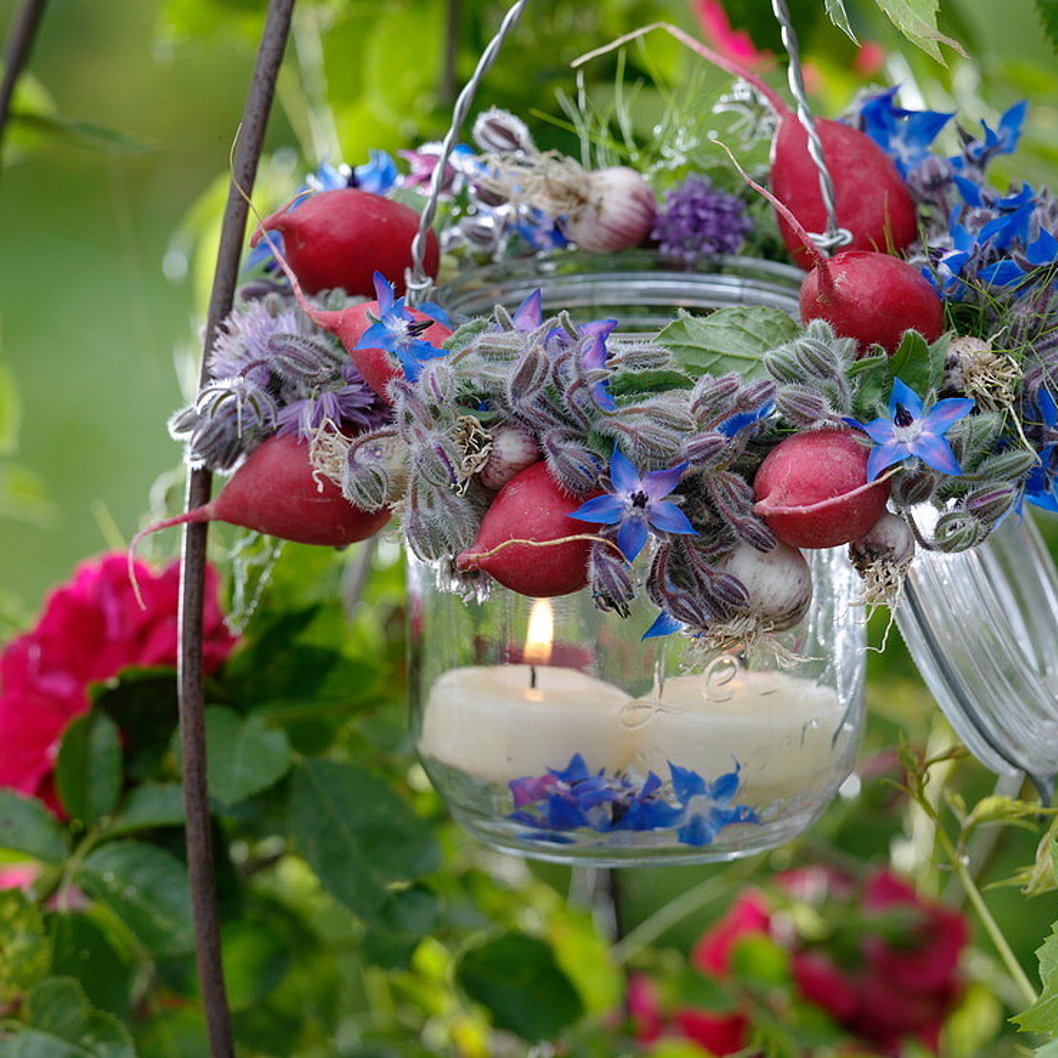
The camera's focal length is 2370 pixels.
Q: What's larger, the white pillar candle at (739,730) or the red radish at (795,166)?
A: the red radish
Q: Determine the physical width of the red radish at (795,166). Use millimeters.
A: about 30 mm
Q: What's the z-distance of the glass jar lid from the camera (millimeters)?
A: about 550 mm
